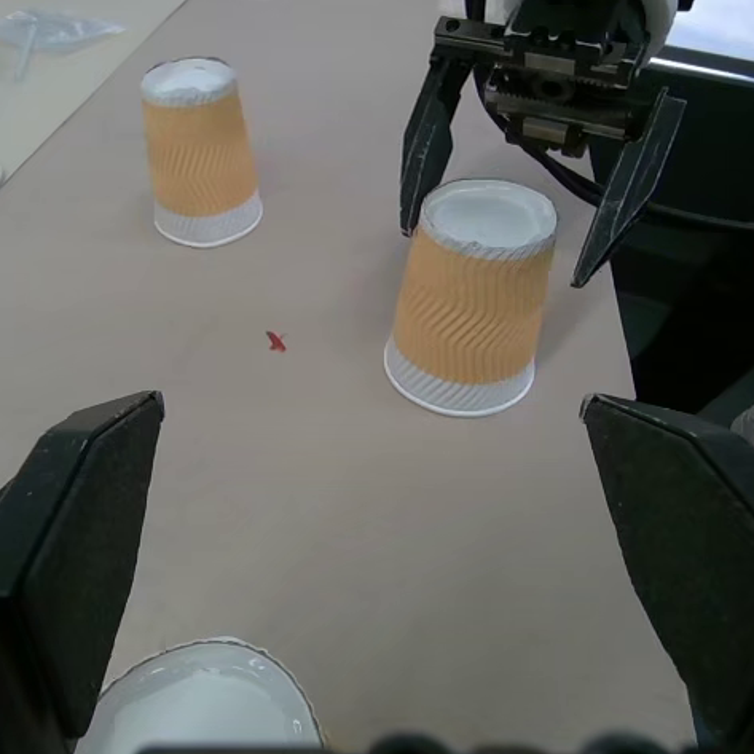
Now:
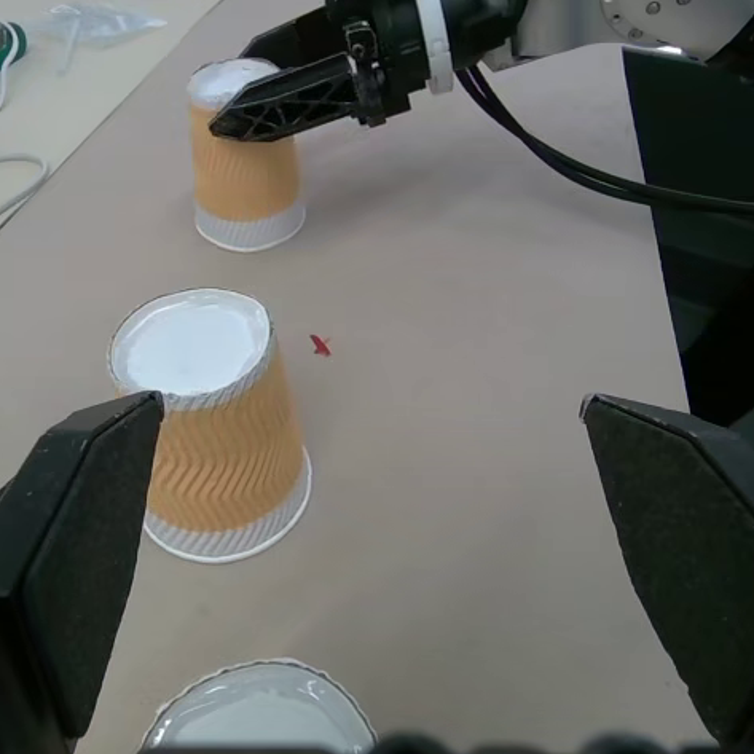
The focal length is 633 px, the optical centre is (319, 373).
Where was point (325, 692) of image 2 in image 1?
[265, 668]
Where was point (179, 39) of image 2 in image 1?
[136, 43]
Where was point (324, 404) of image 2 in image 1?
[280, 396]
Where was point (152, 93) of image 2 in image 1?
[109, 97]
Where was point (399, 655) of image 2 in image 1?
[354, 637]
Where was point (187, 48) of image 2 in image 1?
[144, 53]
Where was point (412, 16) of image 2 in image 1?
moved
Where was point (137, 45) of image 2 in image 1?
[95, 50]
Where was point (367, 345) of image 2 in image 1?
[322, 337]
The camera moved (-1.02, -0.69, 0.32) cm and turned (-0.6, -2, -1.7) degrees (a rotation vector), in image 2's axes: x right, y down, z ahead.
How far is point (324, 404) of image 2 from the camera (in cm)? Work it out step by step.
Same point in image 1: (280, 396)
Lens distortion: small
Corrected for the turn = (280, 396) rotated by (0.6, 2, 1.7) degrees = (302, 388)
Parallax in x = 302 - 324 = -22 px
Pixels from centre = 302 - 319 = -17 px
Depth = (focal length * move right - pixels from centre * move ahead) / parallax = (633 * (-1.02) - (-17) * 0.32) / (-22) = (-645.66 - (-5.44)) / (-22) = -640.22 / (-22) = 29.1 cm
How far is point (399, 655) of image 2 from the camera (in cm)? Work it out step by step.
Same point in image 1: (354, 637)
Lens distortion: small
Corrected for the turn = (354, 637) rotated by (0.6, 2, 1.7) degrees = (368, 631)
Parallax in x = 368 - 399 = -31 px
Pixels from centre = 368 - 319 = 49 px
Depth = (focal length * move right - pixels from centre * move ahead) / parallax = (633 * (-1.02) - 49 * 0.32) / (-31) = (-645.66 - 15.68) / (-31) = -661.34 / (-31) = 21.3 cm
